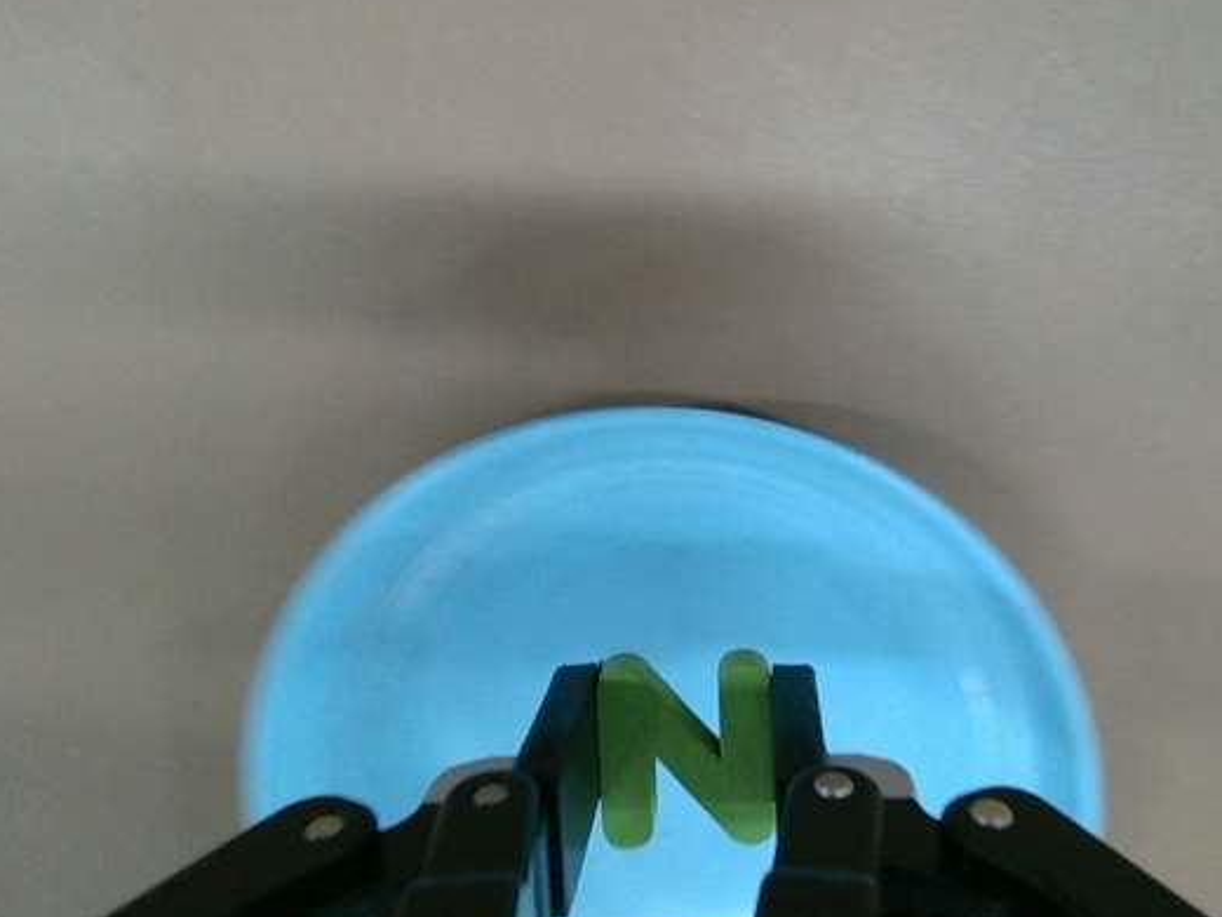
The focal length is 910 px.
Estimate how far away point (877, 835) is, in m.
0.107
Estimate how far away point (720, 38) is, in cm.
20.1
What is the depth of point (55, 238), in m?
0.215
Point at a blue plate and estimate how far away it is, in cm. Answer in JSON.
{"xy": [673, 534], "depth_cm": 21.7}
